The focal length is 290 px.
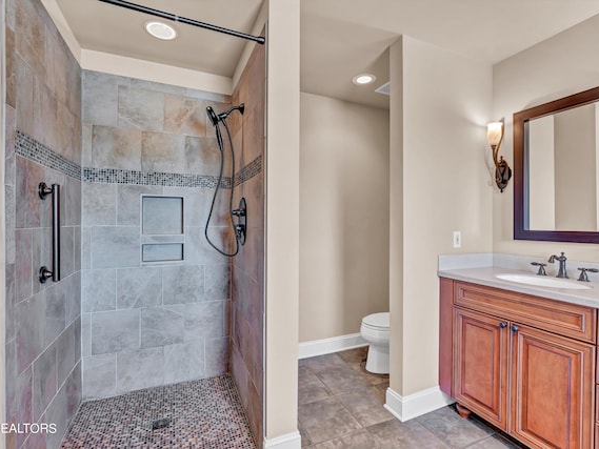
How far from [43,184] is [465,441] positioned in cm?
263

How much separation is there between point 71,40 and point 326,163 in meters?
2.03

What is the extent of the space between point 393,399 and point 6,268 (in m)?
2.14

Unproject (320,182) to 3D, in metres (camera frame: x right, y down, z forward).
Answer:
(0.20, -0.40, 2.81)

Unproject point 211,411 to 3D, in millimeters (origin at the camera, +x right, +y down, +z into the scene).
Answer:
(-575, 1218, 1916)

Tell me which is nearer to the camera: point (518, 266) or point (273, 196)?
point (273, 196)

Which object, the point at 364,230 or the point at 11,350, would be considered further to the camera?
the point at 364,230

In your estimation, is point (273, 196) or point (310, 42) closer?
point (273, 196)

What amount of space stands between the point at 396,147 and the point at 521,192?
3.19ft

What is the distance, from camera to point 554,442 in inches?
55.3

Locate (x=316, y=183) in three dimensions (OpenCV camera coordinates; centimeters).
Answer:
(16, -39, 279)

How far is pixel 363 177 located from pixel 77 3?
2.44 meters

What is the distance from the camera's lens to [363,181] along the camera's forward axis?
9.87ft

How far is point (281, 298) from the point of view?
154 centimetres

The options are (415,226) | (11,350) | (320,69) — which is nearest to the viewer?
(11,350)

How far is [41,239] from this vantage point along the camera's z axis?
56.6 inches

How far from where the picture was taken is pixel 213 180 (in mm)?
2374

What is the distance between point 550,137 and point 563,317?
1241mm

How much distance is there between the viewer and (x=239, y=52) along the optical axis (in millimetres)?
2046

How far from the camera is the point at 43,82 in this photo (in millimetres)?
1467

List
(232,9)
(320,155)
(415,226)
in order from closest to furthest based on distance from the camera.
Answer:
(232,9) < (415,226) < (320,155)

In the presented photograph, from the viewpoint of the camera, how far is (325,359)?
2.69m

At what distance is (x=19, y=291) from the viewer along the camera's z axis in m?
1.23
